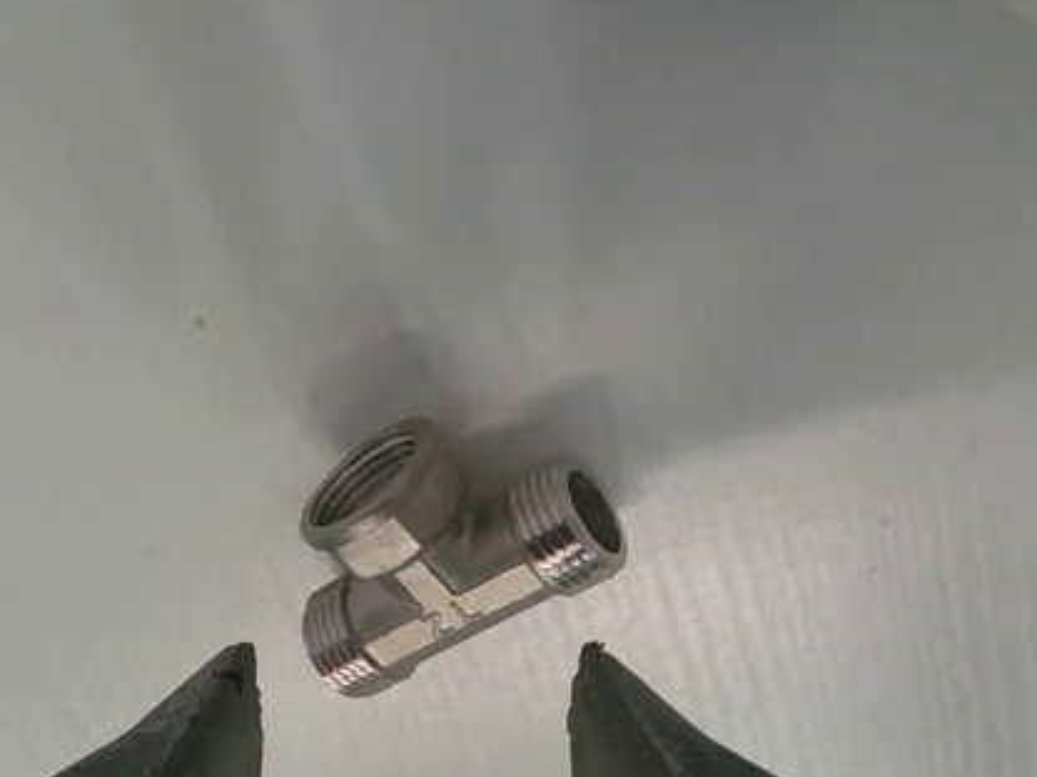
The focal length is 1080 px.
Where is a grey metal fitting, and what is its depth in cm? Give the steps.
Location: (452, 566)
Edges: (314, 593), (578, 463)
Apparent size = sqrt((578 - 314)^2 + (593 - 463)^2) = 294 px
True size ≈ 4.7 cm
Distance from the camera = focal length * true size / apparent size = 1080 * 4.7 / 294 = 17.3 cm
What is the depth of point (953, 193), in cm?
13.8
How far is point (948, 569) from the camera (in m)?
0.163
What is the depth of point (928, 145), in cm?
13.6
